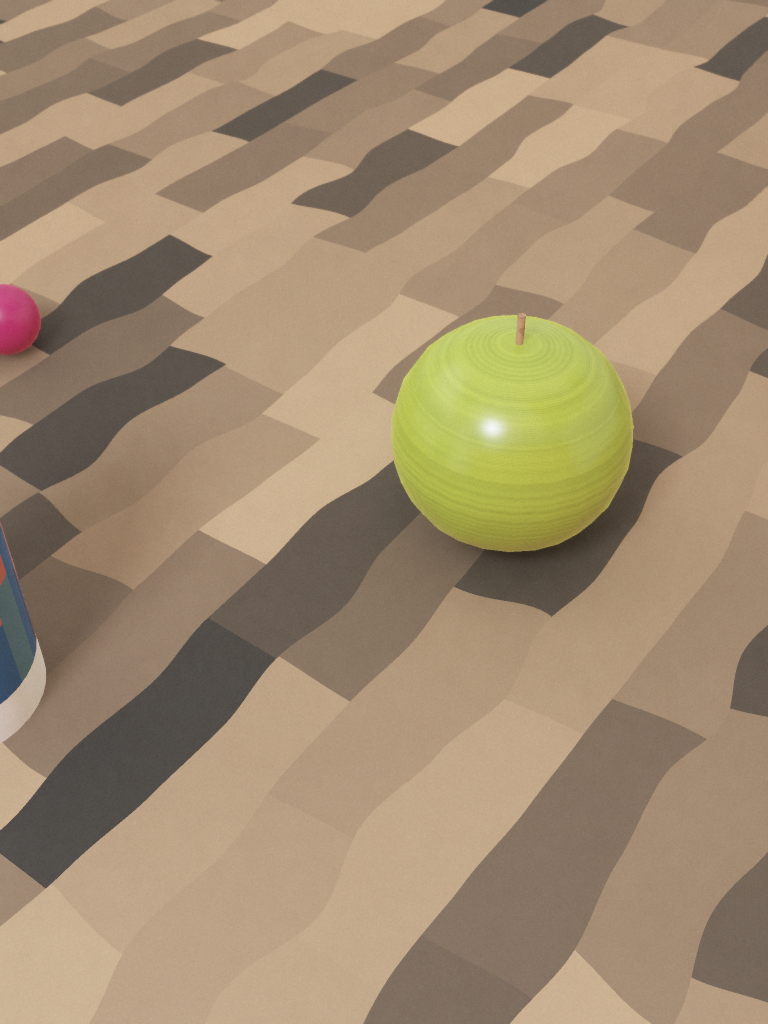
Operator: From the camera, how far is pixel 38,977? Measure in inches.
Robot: 11.5
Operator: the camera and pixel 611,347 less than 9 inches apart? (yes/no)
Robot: no
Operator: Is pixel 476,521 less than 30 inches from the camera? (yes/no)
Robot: yes
